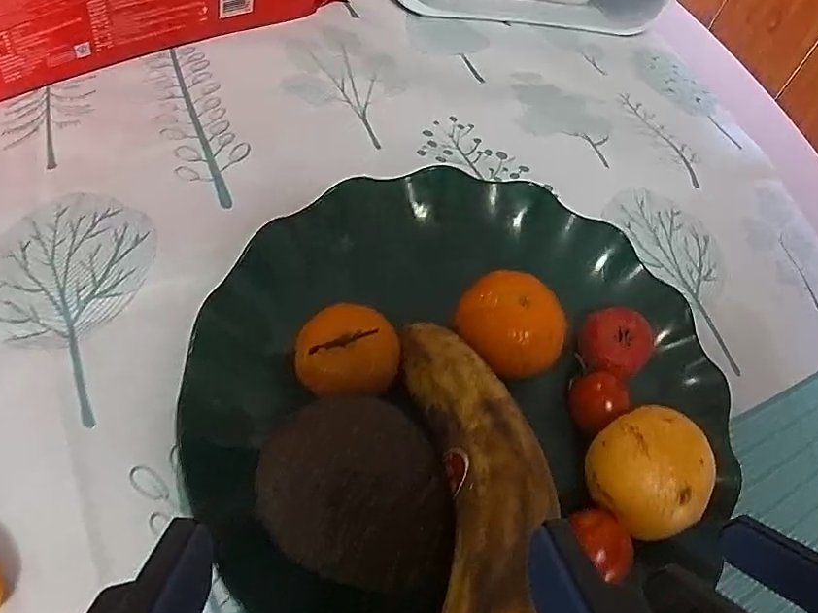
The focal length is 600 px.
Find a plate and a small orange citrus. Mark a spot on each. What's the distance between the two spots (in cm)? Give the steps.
Plate: pixel (405, 244), depth ≈ 26.8 cm
Small orange citrus: pixel (508, 319), depth ≈ 22.9 cm
Difference in the image plane ≈ 5.3 cm
Depth difference = 26.8 - 22.9 = 3.9 cm
Straight-line distance = sqrt(difference in the image plane^2 + depth difference^2) = sqrt(5.3^2 + 3.9^2) = 6.6 cm
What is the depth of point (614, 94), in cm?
37.0
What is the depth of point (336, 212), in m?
0.258
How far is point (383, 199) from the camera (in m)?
0.265
